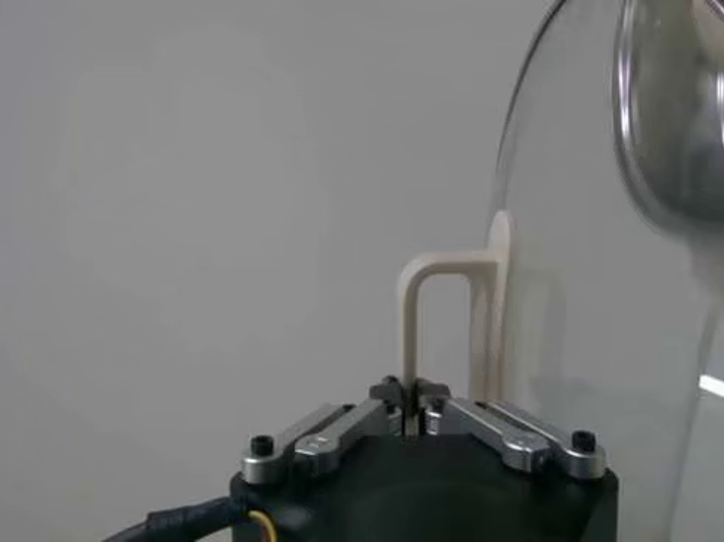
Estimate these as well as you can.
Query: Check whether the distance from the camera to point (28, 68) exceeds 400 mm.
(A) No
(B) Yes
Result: (B)
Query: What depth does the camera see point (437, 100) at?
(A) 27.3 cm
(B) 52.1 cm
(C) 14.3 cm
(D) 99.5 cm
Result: (B)
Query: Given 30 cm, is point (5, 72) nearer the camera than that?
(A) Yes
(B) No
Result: (B)
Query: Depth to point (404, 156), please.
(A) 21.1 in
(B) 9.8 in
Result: (A)
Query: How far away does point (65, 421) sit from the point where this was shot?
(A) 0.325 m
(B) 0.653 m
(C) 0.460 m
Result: (B)
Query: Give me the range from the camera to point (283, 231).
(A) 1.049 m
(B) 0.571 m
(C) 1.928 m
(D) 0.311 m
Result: (B)
